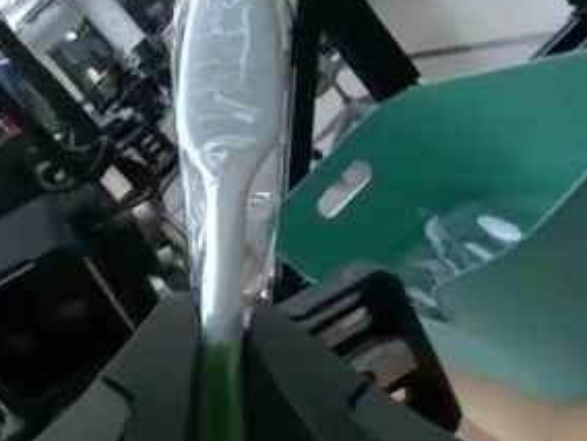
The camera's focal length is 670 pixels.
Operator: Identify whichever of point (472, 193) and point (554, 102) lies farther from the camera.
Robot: point (472, 193)
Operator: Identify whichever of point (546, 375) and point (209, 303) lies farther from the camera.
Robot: point (546, 375)
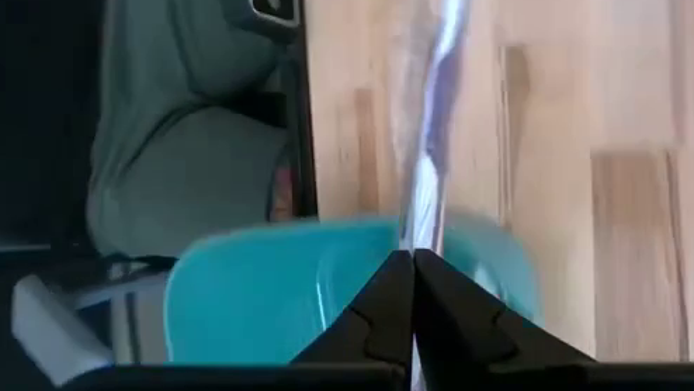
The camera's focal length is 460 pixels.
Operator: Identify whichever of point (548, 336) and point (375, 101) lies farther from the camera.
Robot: point (375, 101)
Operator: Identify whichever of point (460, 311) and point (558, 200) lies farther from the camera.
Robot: point (558, 200)
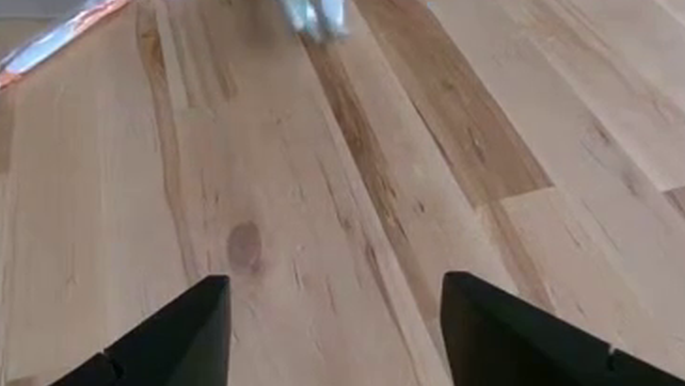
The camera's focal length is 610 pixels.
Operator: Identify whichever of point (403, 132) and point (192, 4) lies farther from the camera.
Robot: point (192, 4)
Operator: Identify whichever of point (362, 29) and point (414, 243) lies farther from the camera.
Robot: point (362, 29)
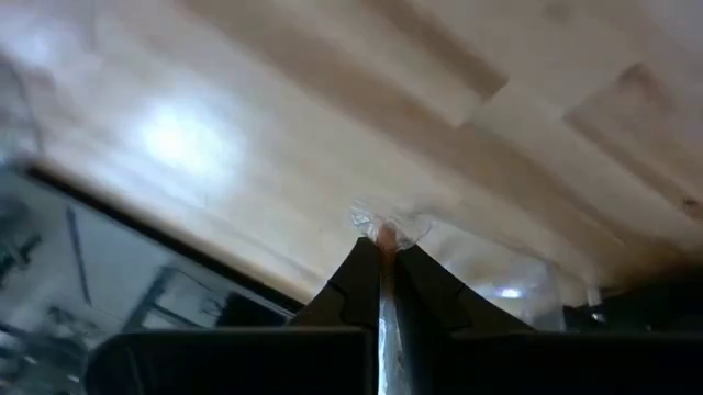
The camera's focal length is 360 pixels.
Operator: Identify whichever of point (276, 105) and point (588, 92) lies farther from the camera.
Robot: point (276, 105)
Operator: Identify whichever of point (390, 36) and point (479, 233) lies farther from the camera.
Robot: point (479, 233)
